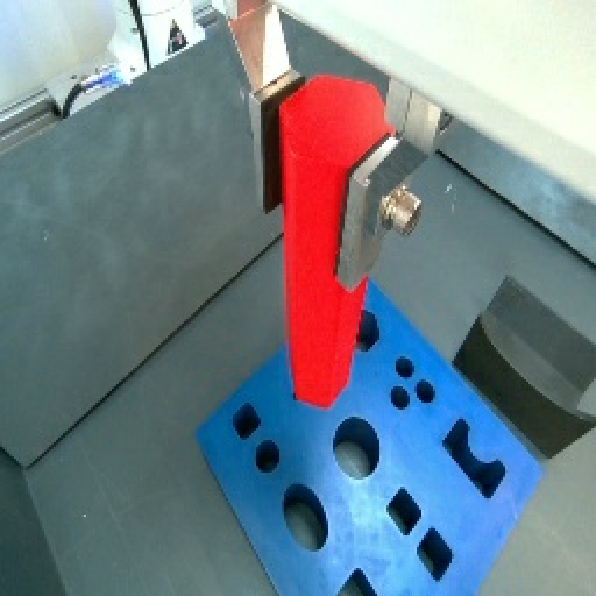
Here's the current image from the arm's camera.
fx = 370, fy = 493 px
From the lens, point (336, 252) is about 14.4cm away.
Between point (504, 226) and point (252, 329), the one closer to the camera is point (252, 329).
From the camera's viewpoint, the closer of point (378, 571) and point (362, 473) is point (378, 571).
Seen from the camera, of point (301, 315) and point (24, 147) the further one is point (24, 147).
